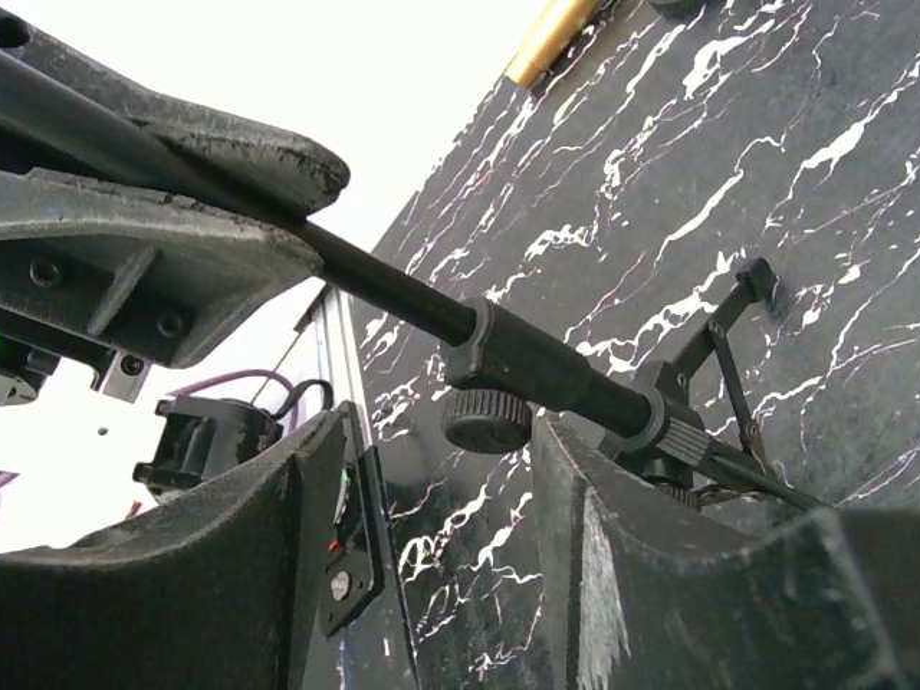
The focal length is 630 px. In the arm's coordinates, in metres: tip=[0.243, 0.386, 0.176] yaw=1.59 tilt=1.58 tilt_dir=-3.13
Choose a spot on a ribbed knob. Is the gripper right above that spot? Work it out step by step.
Ribbed knob: at (485, 416)
Where the gripper would land: (459, 436)
Gap right in the image ≈ 0.008 m
Gap up in the image ≈ 0.003 m
Image right, in the arm's axes = (cos(yaw), sin(yaw)) = (cos(1.59), sin(1.59)) = (-0.019, 1.000)
Image up, in the arm's axes = (-sin(yaw), cos(yaw)) = (-1.000, -0.019)
Move = gap right × image right + gap up × image up = 0.008 × (-0.019, 1.000) + 0.003 × (-1.000, -0.019) = (-0.003, 0.008) m
Goal = tip + move = (0.243, 0.386) + (-0.003, 0.008) = (0.240, 0.394) m
Distance to move = √((-0.003)² + 0.008²) = 0.009 m
Lined up (within 0.02 m)? 0.009 < 0.02, so yes
